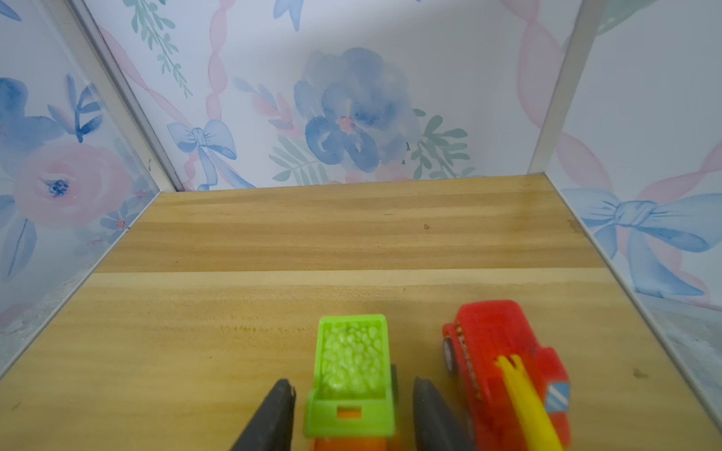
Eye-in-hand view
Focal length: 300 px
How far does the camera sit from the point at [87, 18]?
I'd say 40.3cm.
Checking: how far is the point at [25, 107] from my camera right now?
Roughly 38.4cm.
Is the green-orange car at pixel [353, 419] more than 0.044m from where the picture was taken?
Yes.
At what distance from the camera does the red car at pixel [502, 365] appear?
Maybe 9.5cm.
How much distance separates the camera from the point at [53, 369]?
13.5cm from the camera.
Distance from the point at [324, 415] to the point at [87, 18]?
Around 58.4cm, point to point.
